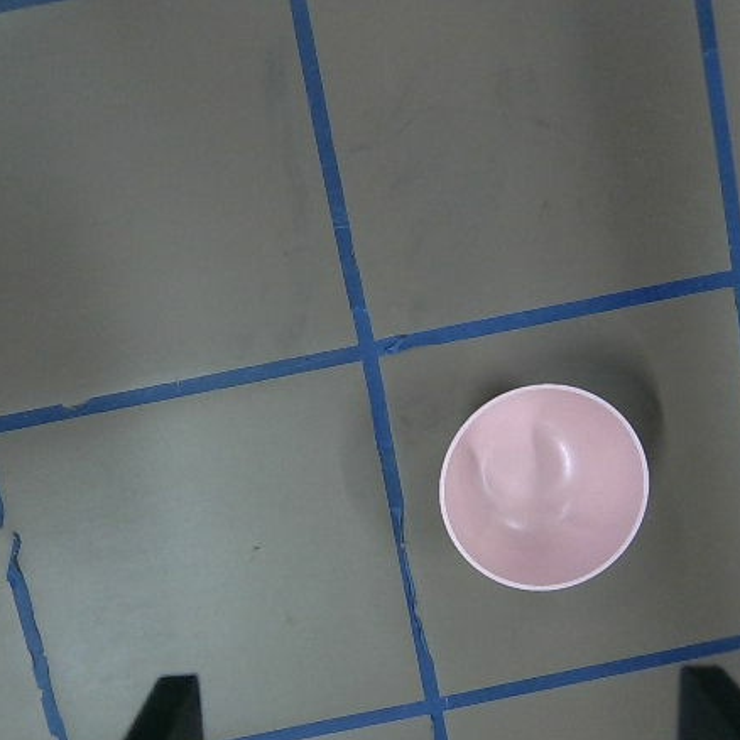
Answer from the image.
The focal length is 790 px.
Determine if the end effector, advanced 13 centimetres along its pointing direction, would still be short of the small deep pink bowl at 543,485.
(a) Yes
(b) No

(a)

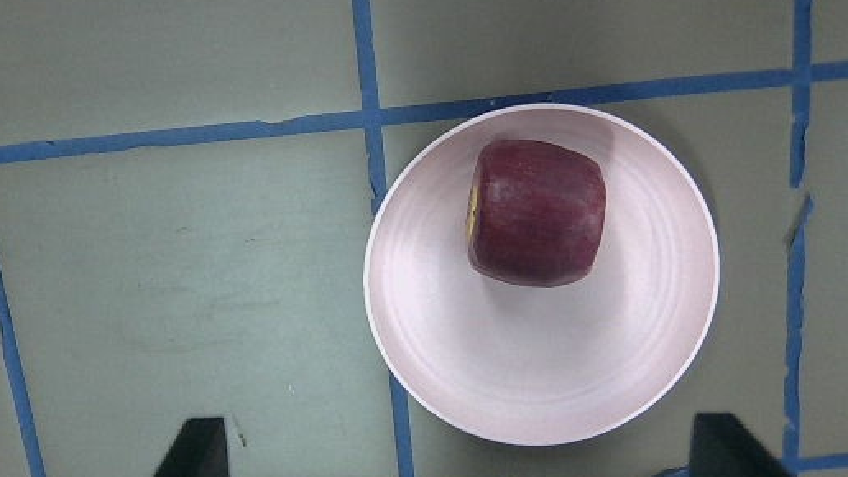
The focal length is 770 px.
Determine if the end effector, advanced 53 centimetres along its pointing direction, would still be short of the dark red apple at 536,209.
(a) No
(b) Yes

(a)

